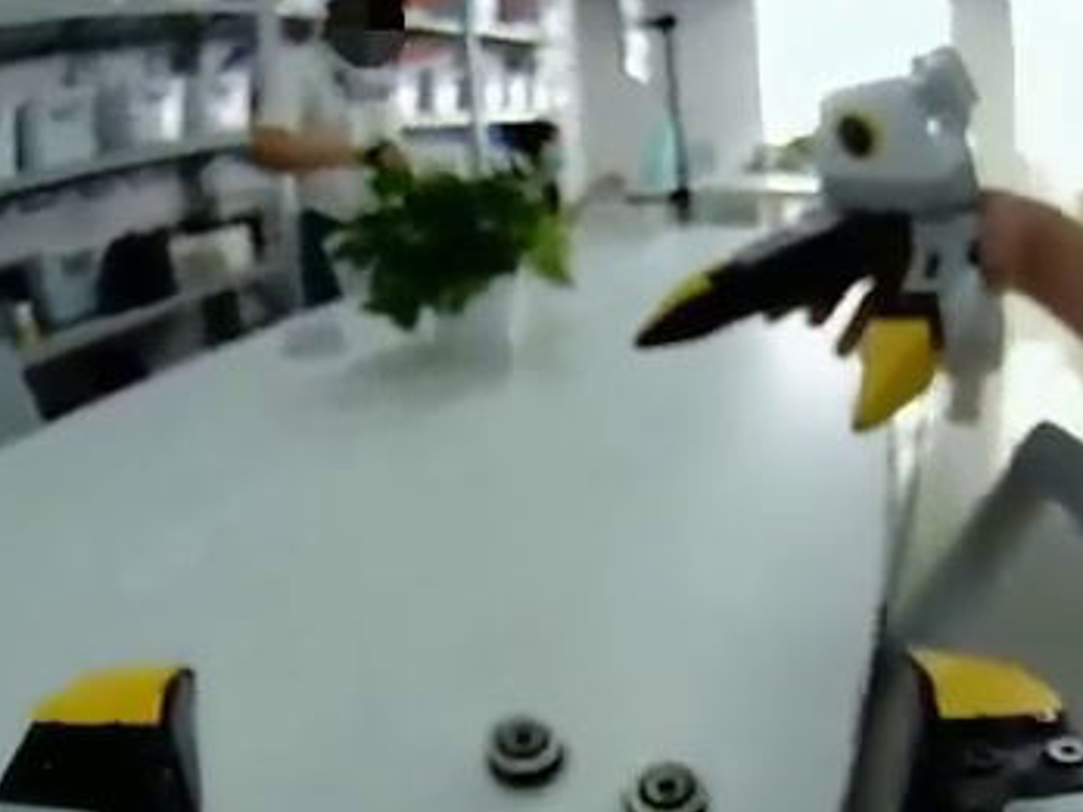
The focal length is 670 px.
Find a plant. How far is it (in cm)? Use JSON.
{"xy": [440, 234], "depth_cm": 89.9}
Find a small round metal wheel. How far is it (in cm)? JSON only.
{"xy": [670, 798], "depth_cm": 28.0}
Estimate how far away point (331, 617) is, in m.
0.469
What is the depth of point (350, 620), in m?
0.465
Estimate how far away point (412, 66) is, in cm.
341.7
